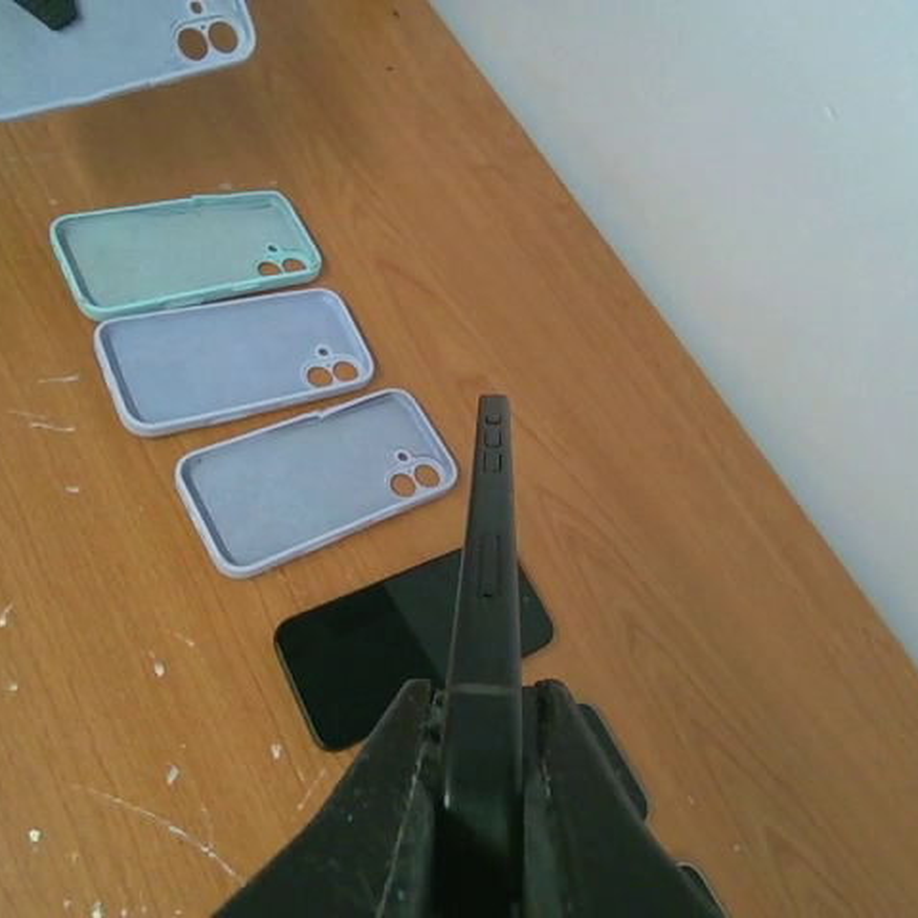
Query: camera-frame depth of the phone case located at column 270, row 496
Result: Roughly 41.2 centimeters
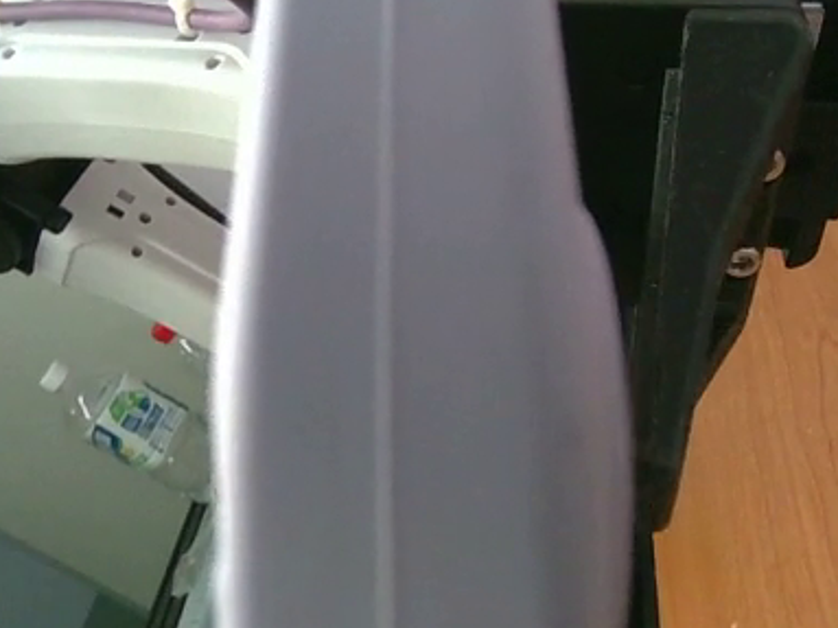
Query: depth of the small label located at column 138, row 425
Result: Roughly 87.8 centimeters
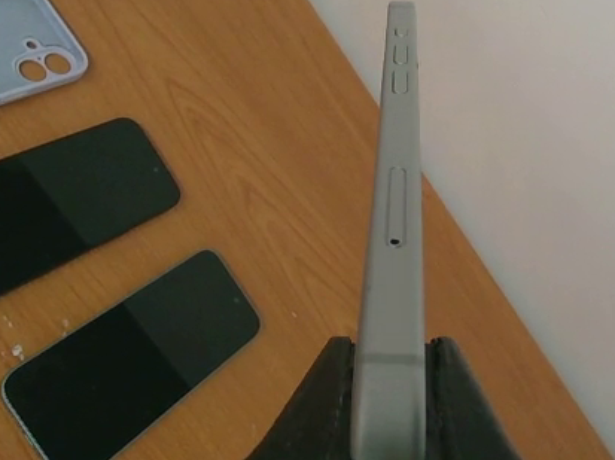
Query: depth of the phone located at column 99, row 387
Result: Roughly 32.6 centimeters
